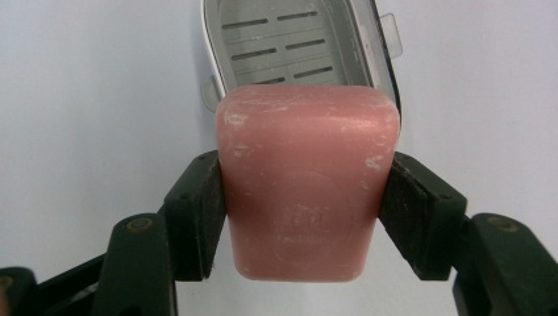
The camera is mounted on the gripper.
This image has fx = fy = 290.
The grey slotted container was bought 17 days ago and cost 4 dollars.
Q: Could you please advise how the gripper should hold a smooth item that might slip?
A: Grip firmly but gently.
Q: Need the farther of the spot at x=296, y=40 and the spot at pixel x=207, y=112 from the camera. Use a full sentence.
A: Seen from the camera, of the spot at x=296, y=40 and the spot at pixel x=207, y=112 the further one is the spot at pixel x=207, y=112.
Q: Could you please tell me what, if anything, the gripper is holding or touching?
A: The gripper is holding a pink block that looks like a bar of soap.
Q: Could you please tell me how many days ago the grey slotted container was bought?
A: The grey slotted container was bought 17 days ago.
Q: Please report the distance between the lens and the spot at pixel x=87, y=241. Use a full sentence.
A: The depth of the spot at pixel x=87, y=241 is 185 mm.
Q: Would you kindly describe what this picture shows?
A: A black two-fingered gripper holds a pink, soap-like block above a pale surface, with a grey slotted container with clear edges behind it.
